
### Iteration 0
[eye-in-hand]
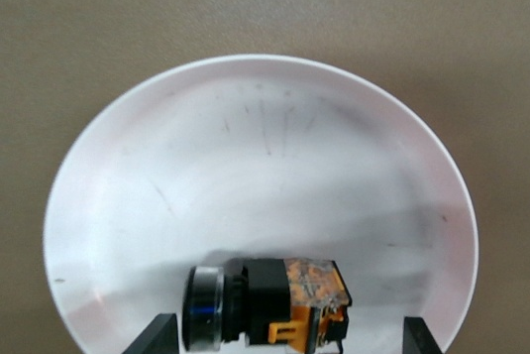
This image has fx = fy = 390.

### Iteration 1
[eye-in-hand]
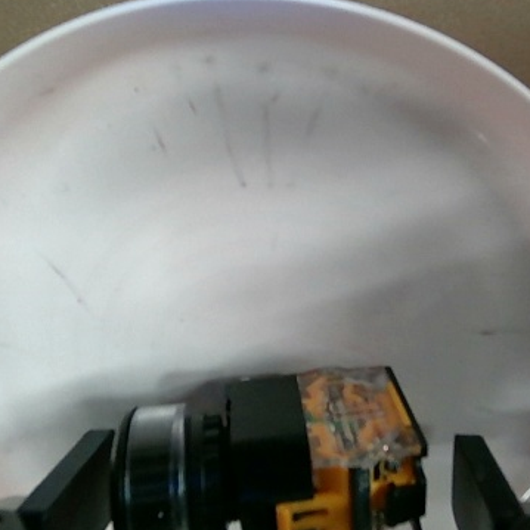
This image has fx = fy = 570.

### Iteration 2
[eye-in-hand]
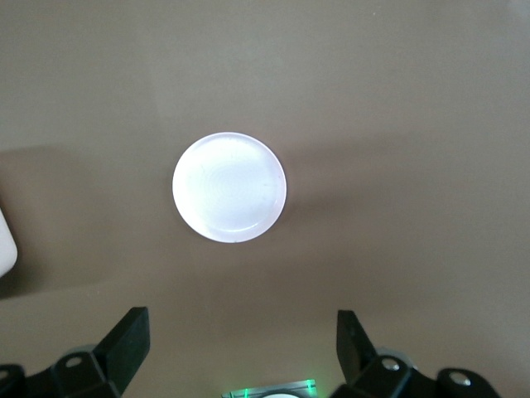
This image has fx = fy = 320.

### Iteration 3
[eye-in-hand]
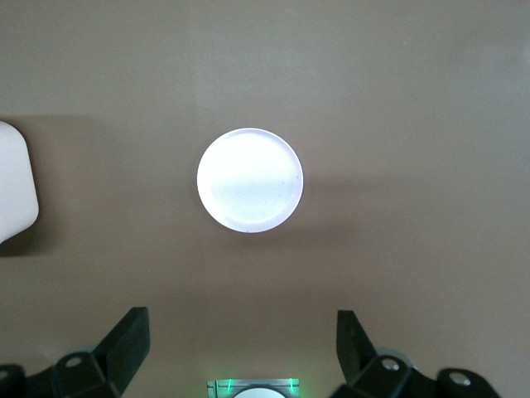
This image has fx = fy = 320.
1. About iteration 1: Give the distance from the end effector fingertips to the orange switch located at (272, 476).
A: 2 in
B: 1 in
A
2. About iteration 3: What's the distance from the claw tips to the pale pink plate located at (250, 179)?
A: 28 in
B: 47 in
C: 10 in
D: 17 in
D
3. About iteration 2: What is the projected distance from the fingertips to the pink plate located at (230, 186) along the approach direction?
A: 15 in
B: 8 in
A
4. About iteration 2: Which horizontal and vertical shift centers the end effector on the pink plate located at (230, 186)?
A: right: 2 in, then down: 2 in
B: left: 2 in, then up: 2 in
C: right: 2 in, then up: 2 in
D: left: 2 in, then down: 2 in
B
